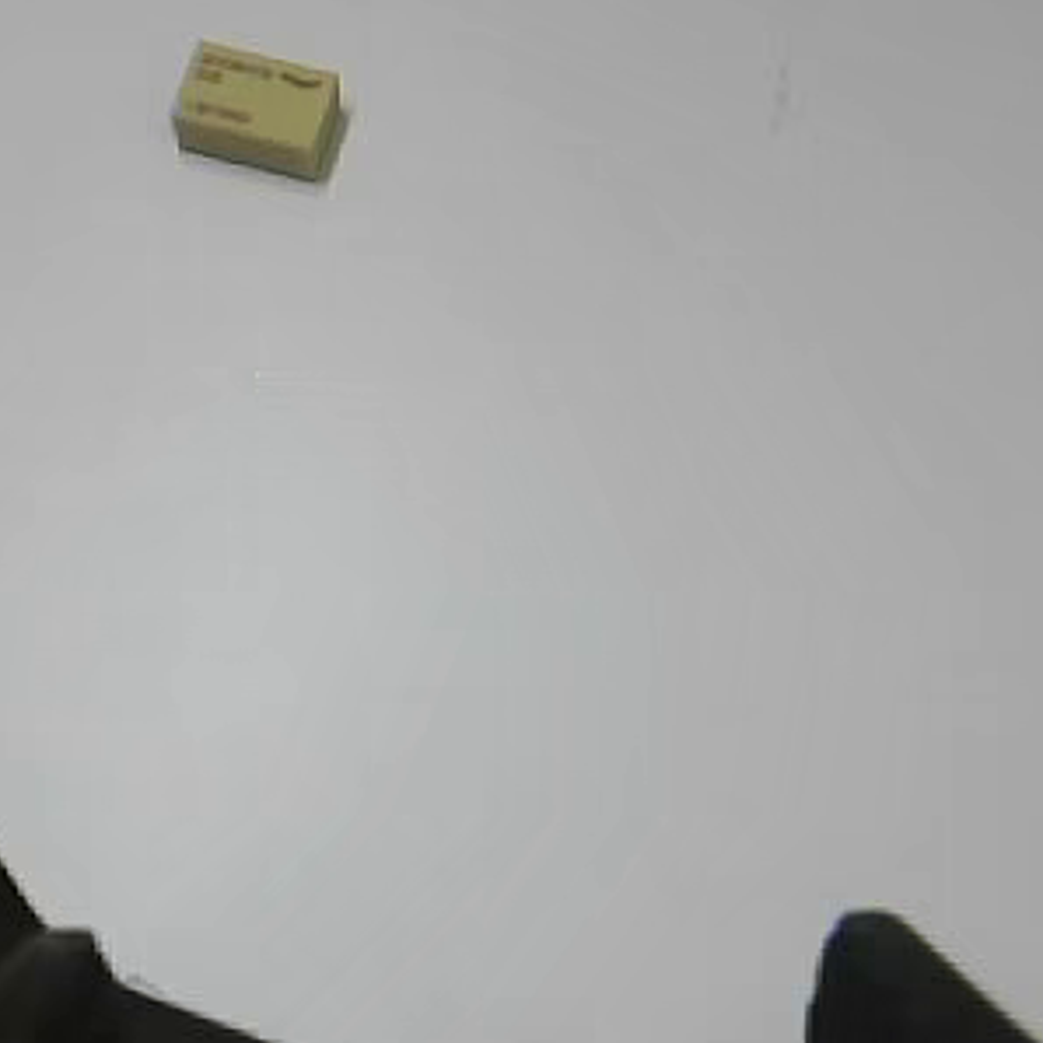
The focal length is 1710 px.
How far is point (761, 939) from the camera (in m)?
0.314
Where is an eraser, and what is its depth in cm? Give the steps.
Location: (253, 110)
Edge pixels: (180, 92), (336, 130)
Size in pixels = √((336 − 180)² + (130 − 92)²) = 161 px
True size ≈ 3.4 cm
Distance from the camera = focal length × true size / size in pixels = 1710 × 3.4 / 161 = 36.1 cm
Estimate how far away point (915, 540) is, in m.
0.342
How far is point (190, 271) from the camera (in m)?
0.361
